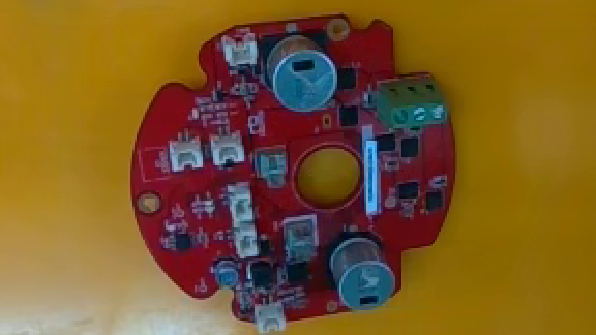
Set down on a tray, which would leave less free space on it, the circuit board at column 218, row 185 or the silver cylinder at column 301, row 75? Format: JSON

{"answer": "the circuit board"}

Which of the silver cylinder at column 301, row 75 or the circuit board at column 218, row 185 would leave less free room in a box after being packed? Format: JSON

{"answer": "the circuit board"}

